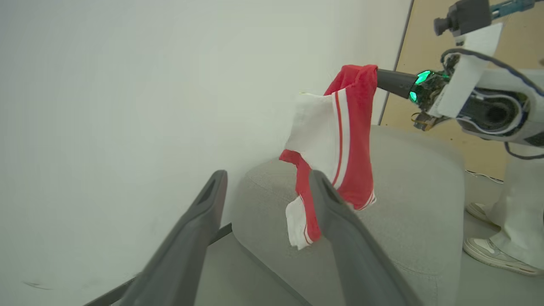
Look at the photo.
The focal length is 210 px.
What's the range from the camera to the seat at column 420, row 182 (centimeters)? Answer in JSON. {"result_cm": 58.8}
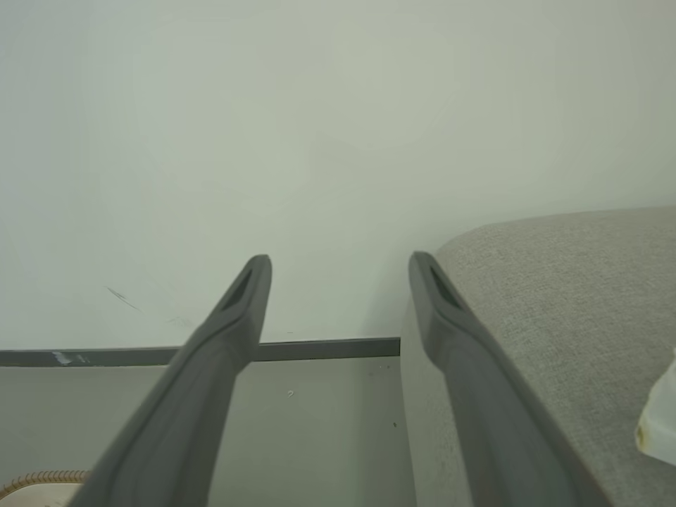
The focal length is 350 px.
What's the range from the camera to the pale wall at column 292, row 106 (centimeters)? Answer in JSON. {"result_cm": 39.2}
